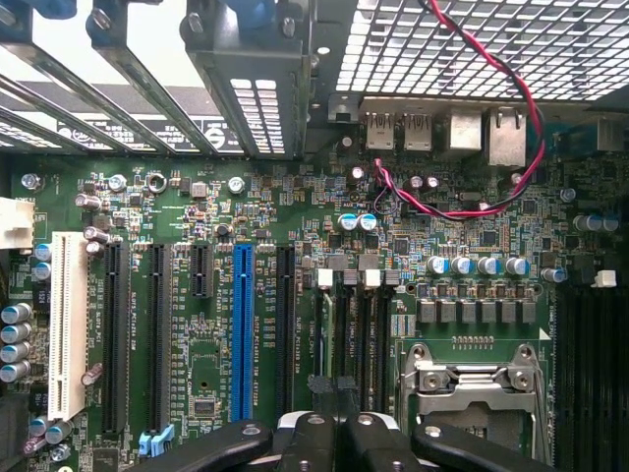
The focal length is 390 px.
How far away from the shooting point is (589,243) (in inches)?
7.97

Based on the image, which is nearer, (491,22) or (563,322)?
(491,22)

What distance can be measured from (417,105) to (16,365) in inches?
8.75

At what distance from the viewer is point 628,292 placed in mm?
197

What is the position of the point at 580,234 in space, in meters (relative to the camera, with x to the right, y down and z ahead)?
(0.141, -0.003, 0.202)

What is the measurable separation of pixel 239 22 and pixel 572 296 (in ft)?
0.669

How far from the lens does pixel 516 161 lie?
0.561 feet

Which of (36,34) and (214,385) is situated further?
(214,385)

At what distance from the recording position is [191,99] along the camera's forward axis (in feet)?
0.623

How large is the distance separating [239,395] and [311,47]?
0.158m

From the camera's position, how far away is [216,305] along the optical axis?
0.194m

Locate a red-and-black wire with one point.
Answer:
(537, 122)

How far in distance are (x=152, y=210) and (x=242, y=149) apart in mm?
54

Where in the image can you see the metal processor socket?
(472, 379)

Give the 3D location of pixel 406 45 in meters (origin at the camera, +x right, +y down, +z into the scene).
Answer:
(0.029, -0.061, 0.121)

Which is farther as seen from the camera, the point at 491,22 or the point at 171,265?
the point at 171,265

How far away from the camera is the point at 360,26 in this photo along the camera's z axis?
110 millimetres

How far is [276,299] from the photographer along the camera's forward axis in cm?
19.1

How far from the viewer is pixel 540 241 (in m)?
0.201
